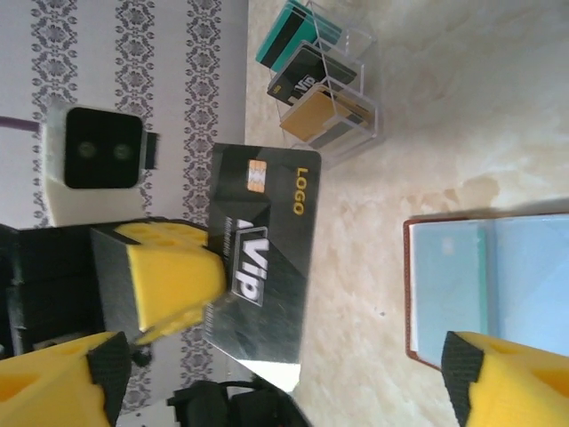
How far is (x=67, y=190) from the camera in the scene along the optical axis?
17.4cm

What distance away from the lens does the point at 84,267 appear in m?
0.170

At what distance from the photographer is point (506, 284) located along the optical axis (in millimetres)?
188

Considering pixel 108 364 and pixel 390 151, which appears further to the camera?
pixel 390 151

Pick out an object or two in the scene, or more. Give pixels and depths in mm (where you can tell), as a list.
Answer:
- clear plastic stand (356, 107)
- black credit card (262, 258): 128 mm

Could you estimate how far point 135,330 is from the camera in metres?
0.142

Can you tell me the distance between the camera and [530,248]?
0.176 metres

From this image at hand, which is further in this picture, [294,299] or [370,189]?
[370,189]

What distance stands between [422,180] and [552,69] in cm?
10.0

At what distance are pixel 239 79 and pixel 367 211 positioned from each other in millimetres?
560

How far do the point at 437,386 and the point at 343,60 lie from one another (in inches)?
10.41

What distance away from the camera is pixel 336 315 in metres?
0.367

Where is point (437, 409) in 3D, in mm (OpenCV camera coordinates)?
(107, 135, 243)

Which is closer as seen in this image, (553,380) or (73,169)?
(553,380)

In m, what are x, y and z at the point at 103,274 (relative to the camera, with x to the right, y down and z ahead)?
(-0.081, 0.025, 0.155)

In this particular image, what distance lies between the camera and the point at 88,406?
8.1 centimetres

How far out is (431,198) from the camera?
0.249m

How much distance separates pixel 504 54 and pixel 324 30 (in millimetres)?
150
